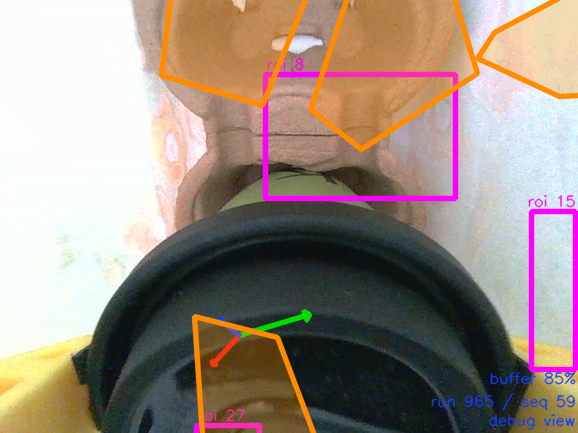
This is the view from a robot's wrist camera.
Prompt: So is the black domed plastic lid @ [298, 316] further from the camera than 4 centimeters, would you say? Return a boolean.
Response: True

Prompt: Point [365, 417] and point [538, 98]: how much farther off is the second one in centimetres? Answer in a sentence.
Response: Seen from the camera, point [538, 98] lies further off than point [365, 417] by about 9.6 centimeters.

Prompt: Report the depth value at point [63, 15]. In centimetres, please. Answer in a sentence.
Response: The camera is separated from point [63, 15] by 17.0 centimeters.

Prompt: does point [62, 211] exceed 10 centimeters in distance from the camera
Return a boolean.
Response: True

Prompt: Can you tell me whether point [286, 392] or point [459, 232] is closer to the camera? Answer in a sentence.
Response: Comparing point [286, 392] with point [459, 232], the nearer to the camera is point [286, 392].

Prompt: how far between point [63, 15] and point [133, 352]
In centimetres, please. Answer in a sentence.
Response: The estimated distance from point [133, 352] to point [63, 15] is 18.1 centimeters.

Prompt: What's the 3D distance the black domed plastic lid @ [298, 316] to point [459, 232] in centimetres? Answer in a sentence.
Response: From the black domed plastic lid @ [298, 316] to point [459, 232] it is 16.7 centimeters.

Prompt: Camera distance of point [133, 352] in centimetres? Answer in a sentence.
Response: Looking through the camera, point [133, 352] is about 6.4 centimeters away.

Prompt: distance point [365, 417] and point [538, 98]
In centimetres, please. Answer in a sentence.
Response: The Euclidean distance from point [365, 417] to point [538, 98] measures 16.4 centimeters.

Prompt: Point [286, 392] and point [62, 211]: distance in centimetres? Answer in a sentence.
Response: Going straight from point [286, 392] to point [62, 211] covers 22.2 centimeters.

